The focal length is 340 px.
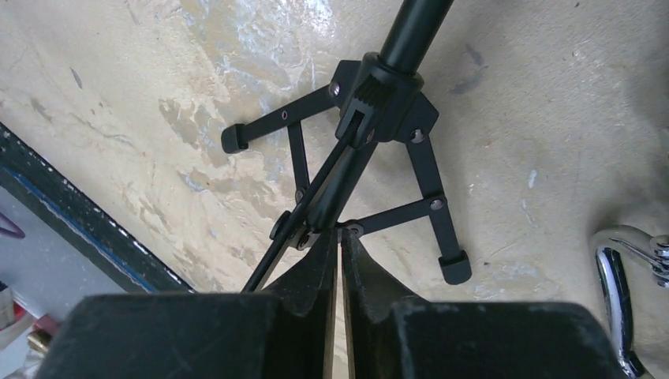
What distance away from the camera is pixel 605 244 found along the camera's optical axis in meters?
0.15

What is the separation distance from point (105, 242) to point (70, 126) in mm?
147

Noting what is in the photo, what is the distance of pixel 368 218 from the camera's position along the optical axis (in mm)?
165

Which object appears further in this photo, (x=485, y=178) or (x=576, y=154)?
(x=485, y=178)

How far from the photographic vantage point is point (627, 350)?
0.573 feet

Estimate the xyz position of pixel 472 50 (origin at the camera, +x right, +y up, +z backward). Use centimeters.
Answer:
(5.4, 5.9, -13.8)

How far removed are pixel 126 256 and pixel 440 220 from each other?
358 millimetres

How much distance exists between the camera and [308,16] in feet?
0.52

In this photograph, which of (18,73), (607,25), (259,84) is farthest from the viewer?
(18,73)

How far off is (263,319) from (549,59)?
0.14 m

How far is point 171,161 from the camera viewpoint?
0.844 feet

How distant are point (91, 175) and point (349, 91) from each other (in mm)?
309

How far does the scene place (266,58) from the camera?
178 mm

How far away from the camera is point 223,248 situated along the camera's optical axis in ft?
0.96

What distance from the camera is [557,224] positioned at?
16.3cm

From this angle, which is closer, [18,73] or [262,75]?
[262,75]

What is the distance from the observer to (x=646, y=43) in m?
0.12

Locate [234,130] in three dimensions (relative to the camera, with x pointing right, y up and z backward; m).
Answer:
(-0.062, 0.037, -0.198)

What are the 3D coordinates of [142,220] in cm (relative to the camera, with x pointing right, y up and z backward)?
(-18.9, -2.5, -32.4)

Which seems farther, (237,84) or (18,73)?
(18,73)

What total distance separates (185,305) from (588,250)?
0.618ft

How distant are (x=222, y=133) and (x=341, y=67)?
0.11m

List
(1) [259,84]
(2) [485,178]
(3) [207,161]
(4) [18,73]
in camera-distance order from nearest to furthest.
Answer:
1. (2) [485,178]
2. (1) [259,84]
3. (3) [207,161]
4. (4) [18,73]
